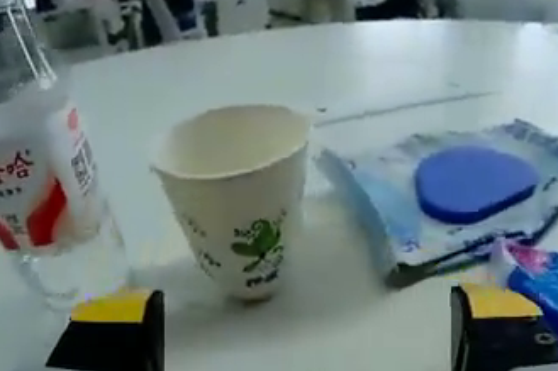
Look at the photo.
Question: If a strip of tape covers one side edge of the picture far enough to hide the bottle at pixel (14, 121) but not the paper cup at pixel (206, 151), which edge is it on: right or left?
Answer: Left

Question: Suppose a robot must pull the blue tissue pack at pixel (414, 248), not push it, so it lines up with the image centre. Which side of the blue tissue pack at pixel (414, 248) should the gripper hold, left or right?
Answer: Left

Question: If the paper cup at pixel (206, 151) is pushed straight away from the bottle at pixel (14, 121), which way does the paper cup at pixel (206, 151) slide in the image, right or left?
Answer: Right

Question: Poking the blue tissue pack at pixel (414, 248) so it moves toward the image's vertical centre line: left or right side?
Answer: Right

